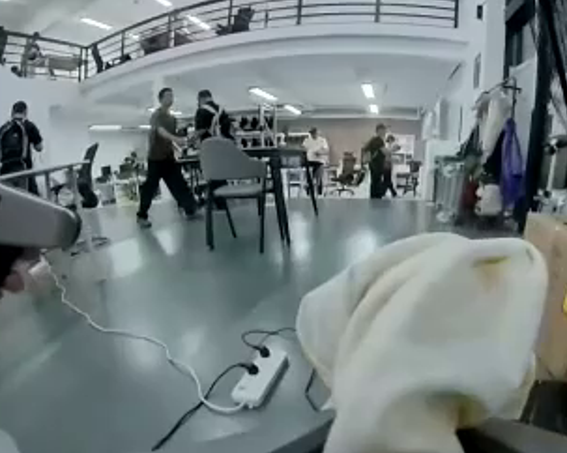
<question>Give the depth of the surface at (277, 266) relative to the camera. Answer in a sentence.</question>
<answer>The surface at (277, 266) has a depth from the camera of 1.83 m.</answer>
<question>Give the depth of the surface at (270, 231) relative to the camera. Answer in a sentence.</question>
<answer>The surface at (270, 231) has a depth from the camera of 2.79 m.</answer>
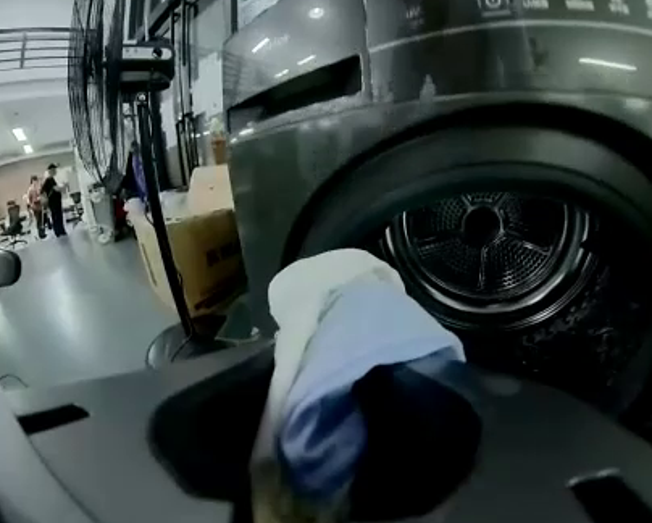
<question>Give the depth of the surface at (96, 296) relative to the camera. Answer in a sentence.</question>
<answer>The surface at (96, 296) has a depth from the camera of 1.29 m.</answer>
<question>Give the depth of the surface at (330, 15) relative to the camera. Answer in a sentence.</question>
<answer>The surface at (330, 15) has a depth from the camera of 0.13 m.</answer>
